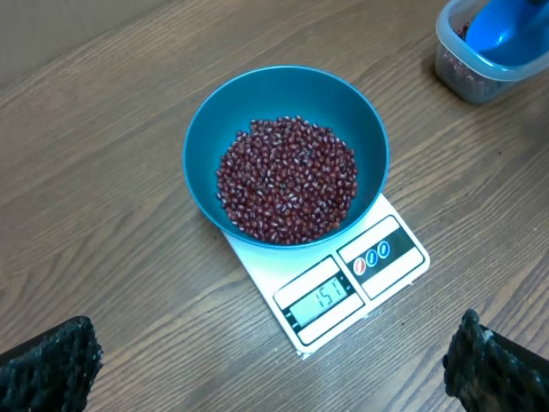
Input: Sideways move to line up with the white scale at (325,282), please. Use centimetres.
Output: 4.3 centimetres to the right.
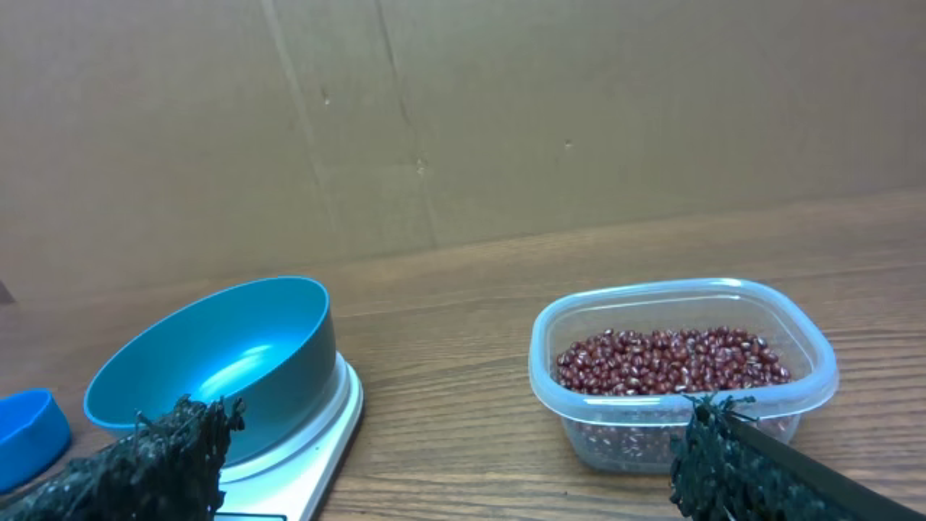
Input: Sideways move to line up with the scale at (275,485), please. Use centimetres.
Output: 12.1 centimetres to the left.
